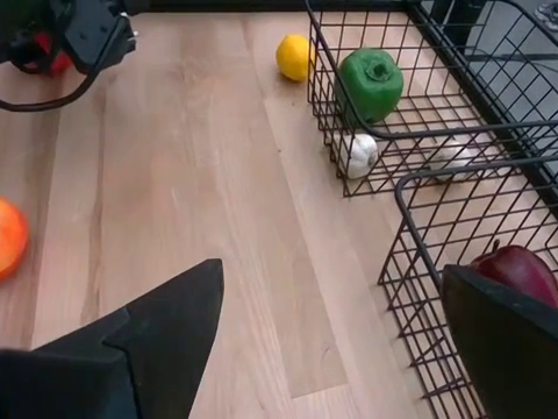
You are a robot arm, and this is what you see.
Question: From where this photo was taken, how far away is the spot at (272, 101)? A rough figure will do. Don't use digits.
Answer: forty-nine centimetres

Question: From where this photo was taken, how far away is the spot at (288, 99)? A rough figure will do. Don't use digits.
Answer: forty-nine centimetres

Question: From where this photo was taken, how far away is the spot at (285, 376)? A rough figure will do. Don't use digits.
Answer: thirty centimetres

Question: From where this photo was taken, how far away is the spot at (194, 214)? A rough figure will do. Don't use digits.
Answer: thirty-eight centimetres

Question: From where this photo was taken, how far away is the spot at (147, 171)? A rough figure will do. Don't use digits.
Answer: forty centimetres

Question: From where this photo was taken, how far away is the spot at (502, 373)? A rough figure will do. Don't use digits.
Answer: eight centimetres

